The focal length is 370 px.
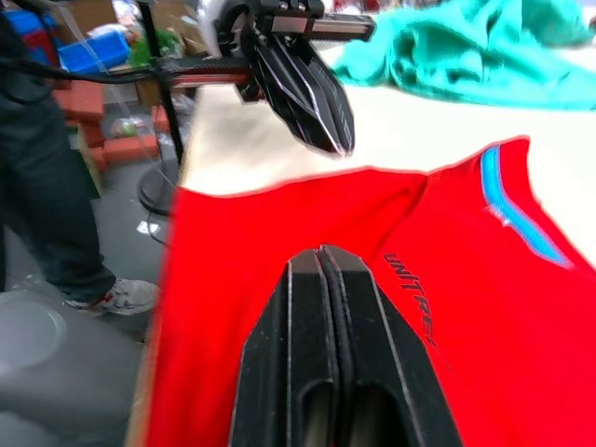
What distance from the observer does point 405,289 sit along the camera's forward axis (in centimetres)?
16.9

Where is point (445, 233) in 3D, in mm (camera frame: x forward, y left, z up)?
(196, -79, -7)

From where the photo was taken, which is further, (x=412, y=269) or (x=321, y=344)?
(x=412, y=269)

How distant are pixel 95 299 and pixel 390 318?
1.022 meters

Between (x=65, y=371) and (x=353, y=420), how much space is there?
324mm

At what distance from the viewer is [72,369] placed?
30.2 centimetres

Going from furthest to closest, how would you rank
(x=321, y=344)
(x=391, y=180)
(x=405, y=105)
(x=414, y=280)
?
(x=405, y=105) → (x=391, y=180) → (x=414, y=280) → (x=321, y=344)

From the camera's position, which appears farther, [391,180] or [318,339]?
[391,180]

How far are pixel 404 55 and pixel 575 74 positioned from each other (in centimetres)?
17.6

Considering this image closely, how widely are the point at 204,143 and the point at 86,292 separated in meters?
0.810

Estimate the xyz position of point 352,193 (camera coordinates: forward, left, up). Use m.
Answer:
(0.219, -0.032, 0.017)

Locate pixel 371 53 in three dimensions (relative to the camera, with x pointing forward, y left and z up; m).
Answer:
(0.422, -0.084, 0.195)

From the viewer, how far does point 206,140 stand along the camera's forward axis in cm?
28.9

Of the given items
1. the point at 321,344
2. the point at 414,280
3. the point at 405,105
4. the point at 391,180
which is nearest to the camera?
the point at 321,344

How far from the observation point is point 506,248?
198 mm

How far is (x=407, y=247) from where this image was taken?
0.620ft

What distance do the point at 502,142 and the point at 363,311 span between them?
0.253 meters

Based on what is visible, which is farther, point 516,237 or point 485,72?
point 485,72

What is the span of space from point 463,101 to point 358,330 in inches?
13.99

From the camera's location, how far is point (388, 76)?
0.385 metres

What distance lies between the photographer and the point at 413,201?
0.702 ft

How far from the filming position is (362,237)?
0.195m

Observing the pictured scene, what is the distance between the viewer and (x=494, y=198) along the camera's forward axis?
22.5 centimetres
